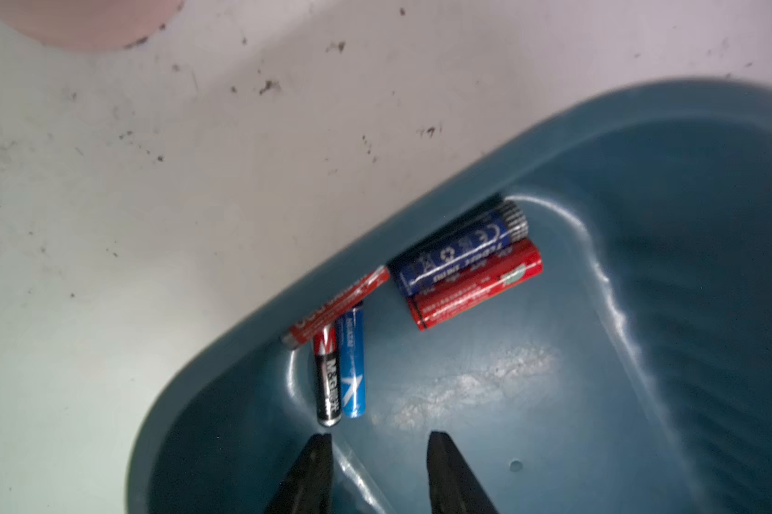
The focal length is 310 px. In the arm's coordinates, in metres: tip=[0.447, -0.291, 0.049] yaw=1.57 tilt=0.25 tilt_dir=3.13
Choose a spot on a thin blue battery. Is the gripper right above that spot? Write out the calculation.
Thin blue battery: pixel (351, 335)
Going straight down, the gripper lands at: (383, 381)
Gap right in the image ≈ -0.012 m
Gap up in the image ≈ 0.022 m
Image right, in the arm's axes = (cos(yaw), sin(yaw)) = (cos(1.57), sin(1.57)) = (0.001, 1.000)
Image up, in the arm's axes = (-sin(yaw), cos(yaw)) = (-1.000, 0.001)
Move = gap right * image right + gap up * image up = -0.012 * (0.001, 1.000) + 0.022 * (-1.000, 0.001) = (-0.022, -0.012) m
New position = tip + move = (0.447, -0.291) + (-0.022, -0.012) = (0.425, -0.303) m
Length of the move = sqrt((-0.022)^2 + (-0.012)^2) = 0.025 m
Lined up (within 0.02 m)? 0.025 >= 0.02, so no
